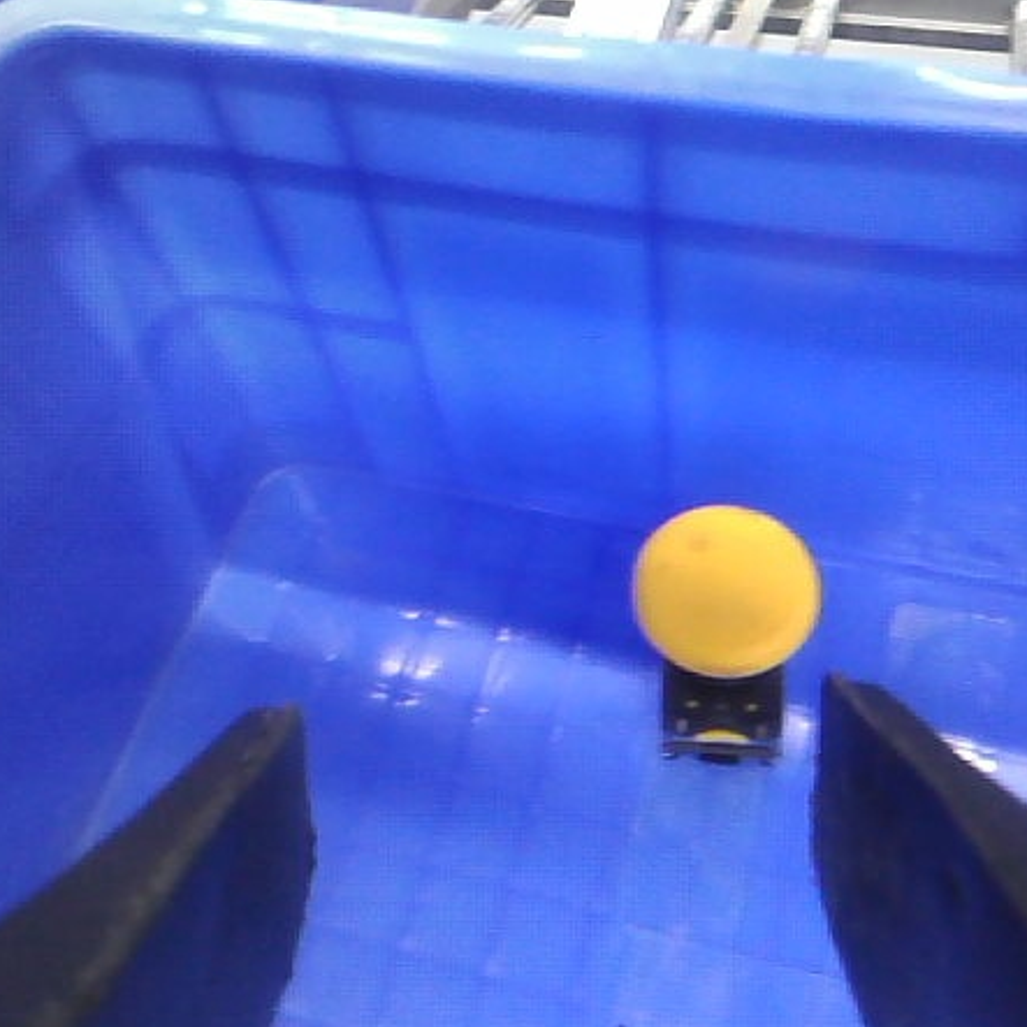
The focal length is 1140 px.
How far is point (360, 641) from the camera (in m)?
0.325
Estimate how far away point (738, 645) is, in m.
0.233
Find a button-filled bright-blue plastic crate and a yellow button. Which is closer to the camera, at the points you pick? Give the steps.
Button-filled bright-blue plastic crate: pixel (274, 353), depth ≈ 30.8 cm
Yellow button: pixel (726, 592), depth ≈ 23.8 cm
Compare the depths: 23.8 < 30.8
Answer: yellow button
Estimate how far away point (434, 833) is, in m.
0.294
